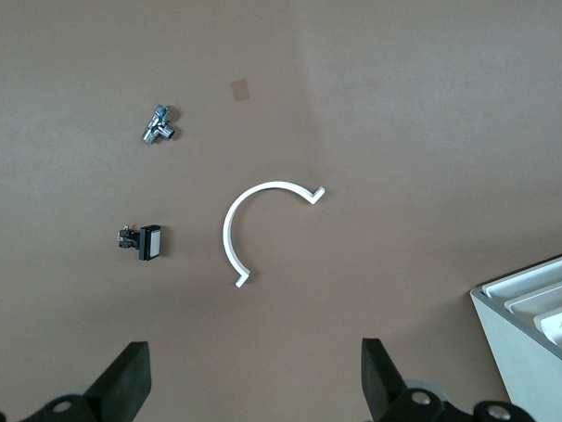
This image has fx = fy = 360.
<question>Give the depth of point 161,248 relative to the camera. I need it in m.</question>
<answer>About 0.567 meters.</answer>
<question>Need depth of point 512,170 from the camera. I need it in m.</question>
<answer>About 0.532 meters.</answer>
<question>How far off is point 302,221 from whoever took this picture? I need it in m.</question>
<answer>About 0.554 meters.</answer>
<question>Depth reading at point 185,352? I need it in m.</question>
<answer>About 0.590 meters.</answer>
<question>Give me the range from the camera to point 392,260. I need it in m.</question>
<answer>About 0.557 meters.</answer>
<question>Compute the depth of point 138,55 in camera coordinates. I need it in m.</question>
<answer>About 0.529 meters.</answer>
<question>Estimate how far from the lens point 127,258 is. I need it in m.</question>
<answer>About 0.572 meters.</answer>
